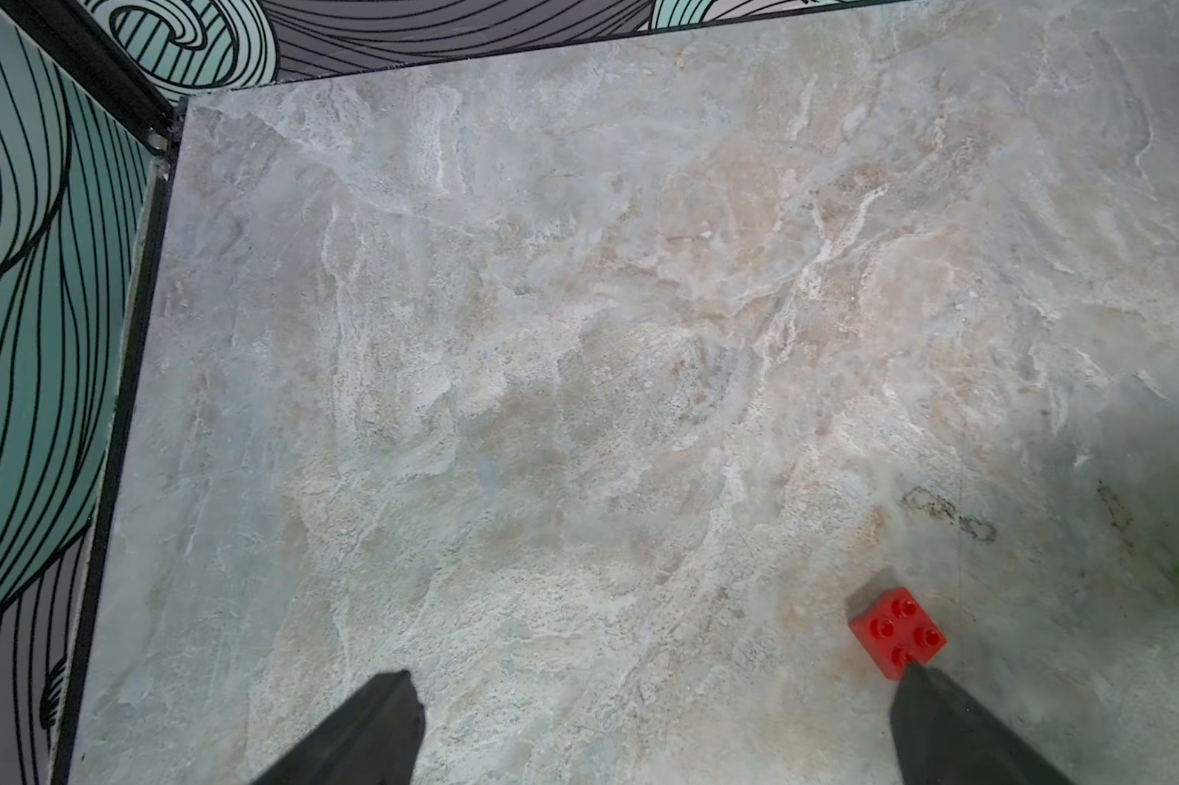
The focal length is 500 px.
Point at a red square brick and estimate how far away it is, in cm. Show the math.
Location: (896, 634)
Edge pixels: (869, 656), (925, 612)
Span in the image = √((925 − 869)² + (656 − 612)²) = 71 px
Actual span ≈ 3.6 cm
Depth = focal length × actual span / span in the image = 500 × 3.6 / 71 = 25.4 cm
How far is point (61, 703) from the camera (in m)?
0.27
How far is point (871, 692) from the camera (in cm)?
26.6
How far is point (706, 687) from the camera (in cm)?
26.8
